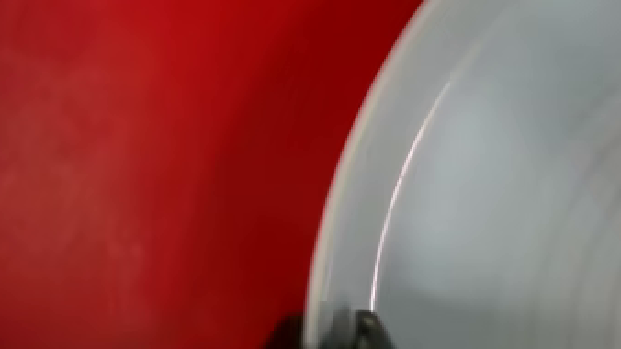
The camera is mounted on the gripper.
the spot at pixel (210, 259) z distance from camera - 10 cm
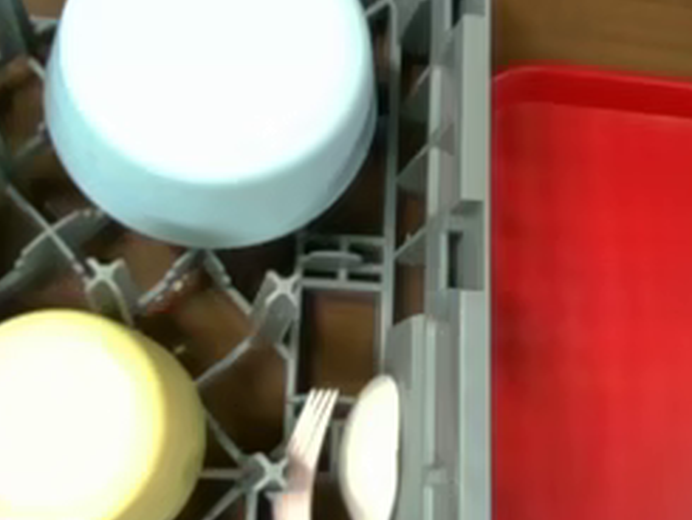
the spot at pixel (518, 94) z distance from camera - 40 cm
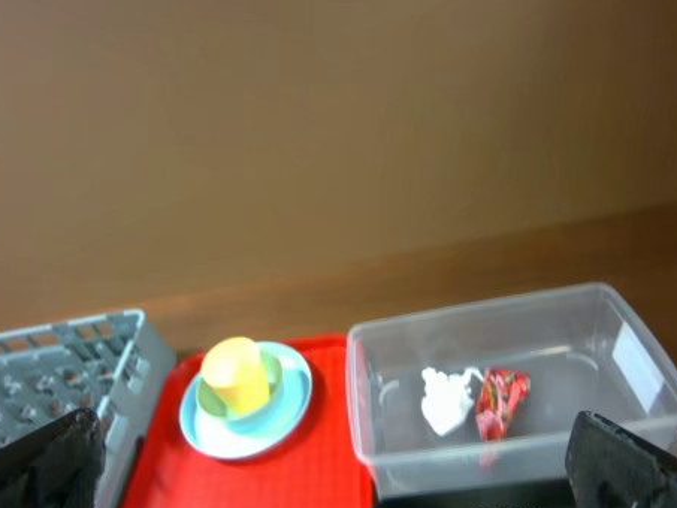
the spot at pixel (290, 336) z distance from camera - 75 cm
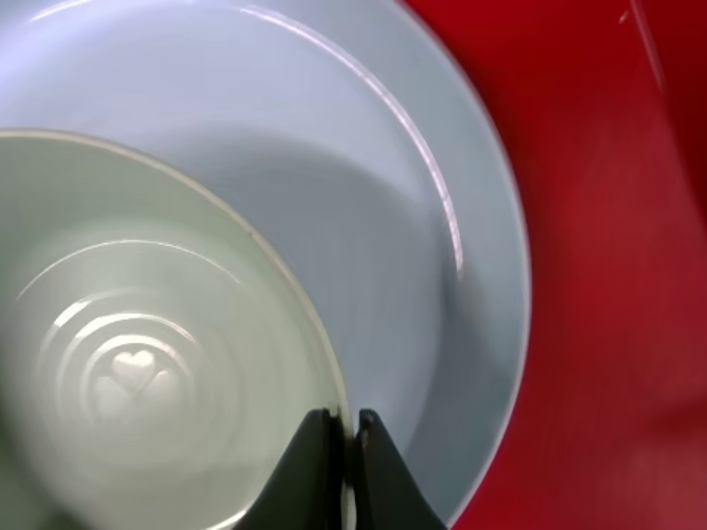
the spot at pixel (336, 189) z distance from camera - 13 cm
